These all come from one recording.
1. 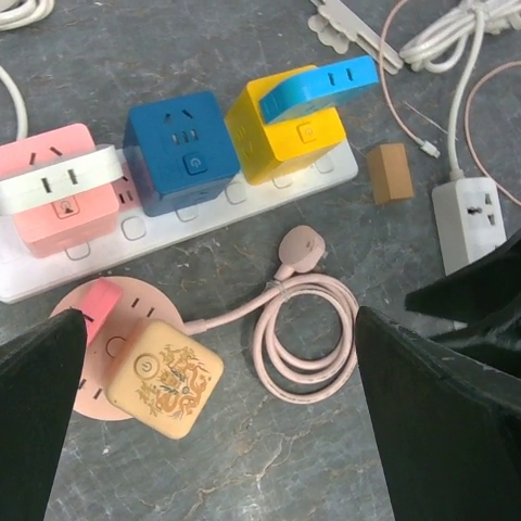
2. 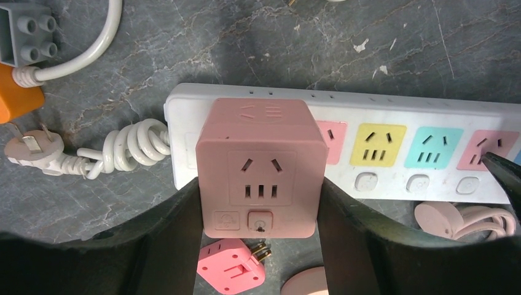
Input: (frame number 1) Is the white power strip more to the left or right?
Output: Left.
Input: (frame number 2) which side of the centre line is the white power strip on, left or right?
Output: Right.
